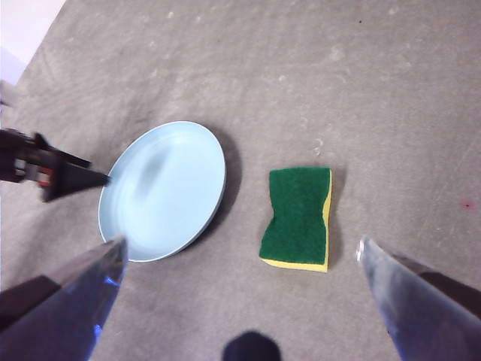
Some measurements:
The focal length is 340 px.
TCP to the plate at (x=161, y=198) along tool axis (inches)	12.2
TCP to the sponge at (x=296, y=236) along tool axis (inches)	6.8
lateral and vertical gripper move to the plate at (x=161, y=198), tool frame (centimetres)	left by 11.7 / down by 12.1
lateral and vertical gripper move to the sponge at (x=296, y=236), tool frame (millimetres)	right by 50 / down by 100
